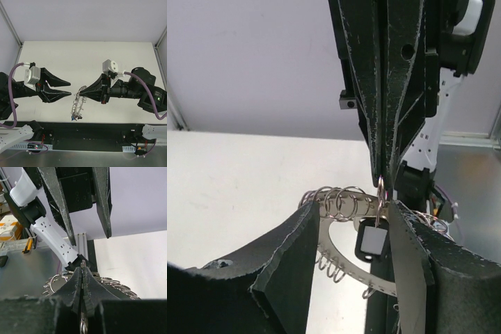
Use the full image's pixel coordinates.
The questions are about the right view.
depth at the key near (372, 240)	187 mm
the key near (372, 240) lateral offset	right: 10 mm
